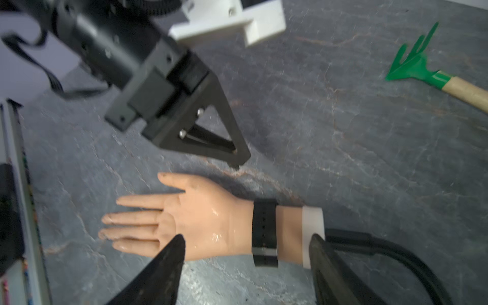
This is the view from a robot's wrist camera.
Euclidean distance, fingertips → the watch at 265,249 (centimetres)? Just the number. 5.7
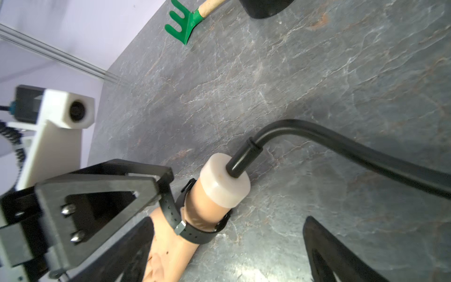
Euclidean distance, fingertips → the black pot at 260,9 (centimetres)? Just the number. 23.0
